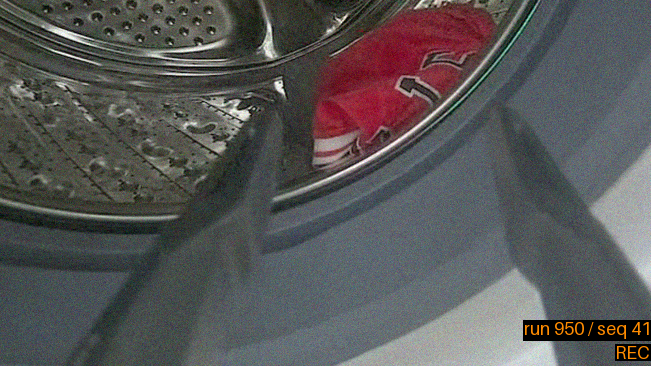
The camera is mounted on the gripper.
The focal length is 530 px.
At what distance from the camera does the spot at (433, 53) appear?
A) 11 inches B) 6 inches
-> A
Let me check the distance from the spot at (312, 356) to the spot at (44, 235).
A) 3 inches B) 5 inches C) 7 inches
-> B
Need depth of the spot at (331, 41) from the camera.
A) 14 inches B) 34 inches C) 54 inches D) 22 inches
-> D
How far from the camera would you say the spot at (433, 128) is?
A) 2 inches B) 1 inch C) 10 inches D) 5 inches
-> C
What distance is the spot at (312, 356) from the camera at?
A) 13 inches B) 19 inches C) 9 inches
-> C
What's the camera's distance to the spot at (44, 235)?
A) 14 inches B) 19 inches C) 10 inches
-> C
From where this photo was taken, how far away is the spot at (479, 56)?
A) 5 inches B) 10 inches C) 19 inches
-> B
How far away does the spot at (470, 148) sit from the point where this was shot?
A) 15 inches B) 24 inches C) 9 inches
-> C
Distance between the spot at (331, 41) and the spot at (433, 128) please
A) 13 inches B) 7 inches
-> A
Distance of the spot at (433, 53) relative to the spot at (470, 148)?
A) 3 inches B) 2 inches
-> A
